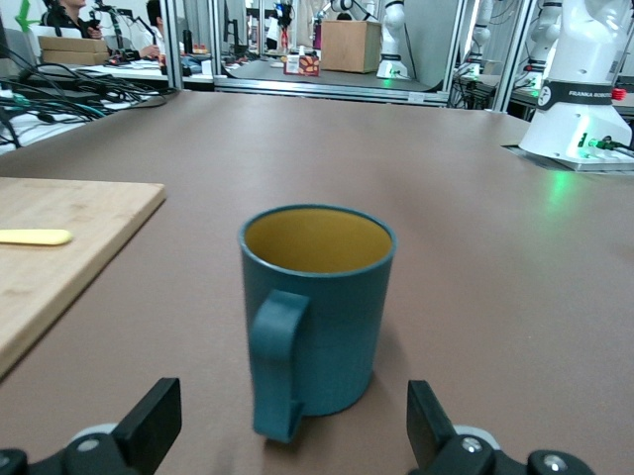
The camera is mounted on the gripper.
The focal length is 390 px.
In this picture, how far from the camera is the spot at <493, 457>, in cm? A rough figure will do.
around 10 centimetres
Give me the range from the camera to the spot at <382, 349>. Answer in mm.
around 262 millimetres
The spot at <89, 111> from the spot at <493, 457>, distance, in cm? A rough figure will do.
around 107 centimetres
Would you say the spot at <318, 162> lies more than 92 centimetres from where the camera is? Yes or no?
no
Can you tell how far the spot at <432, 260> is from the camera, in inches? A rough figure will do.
around 15 inches
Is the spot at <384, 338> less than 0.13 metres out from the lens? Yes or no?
no
